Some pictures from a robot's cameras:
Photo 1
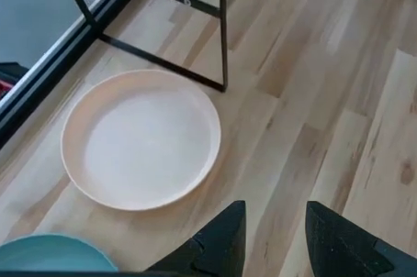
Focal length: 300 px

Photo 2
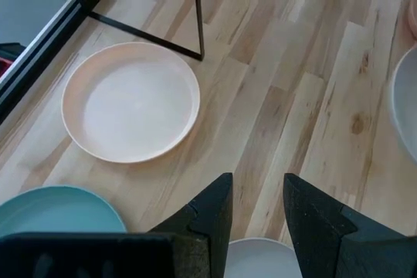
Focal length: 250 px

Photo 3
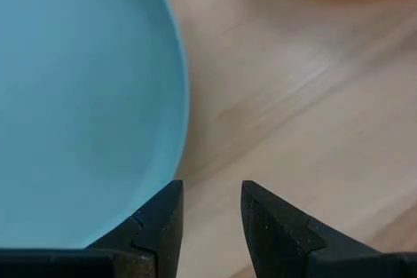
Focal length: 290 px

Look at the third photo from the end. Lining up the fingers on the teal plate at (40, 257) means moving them 9.4 inches left and 5.8 inches down.
